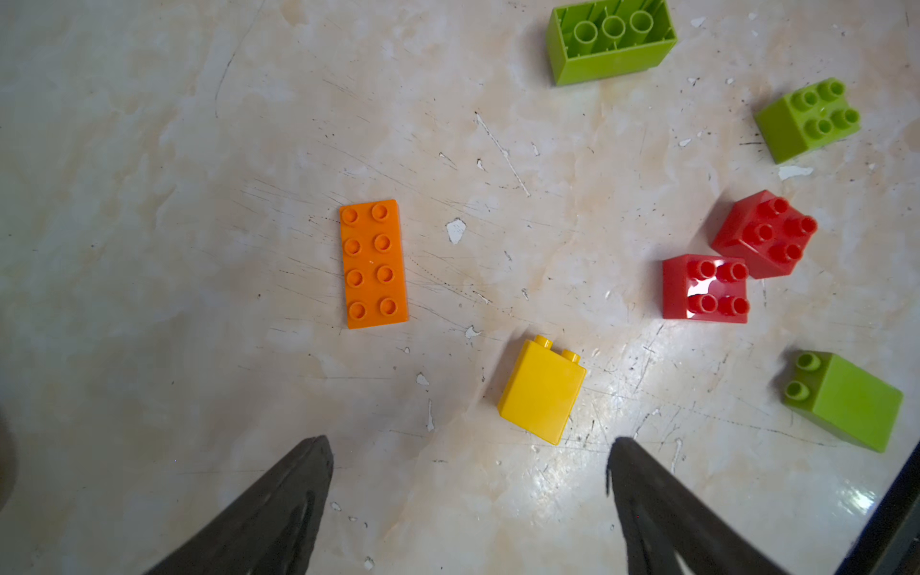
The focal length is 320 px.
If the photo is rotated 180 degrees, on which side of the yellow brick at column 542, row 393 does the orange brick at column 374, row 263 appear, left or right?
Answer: Right
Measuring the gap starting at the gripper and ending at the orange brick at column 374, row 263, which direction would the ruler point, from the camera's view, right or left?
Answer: Left
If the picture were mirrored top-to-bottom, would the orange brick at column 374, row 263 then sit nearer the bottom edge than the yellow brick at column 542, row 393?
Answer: Yes
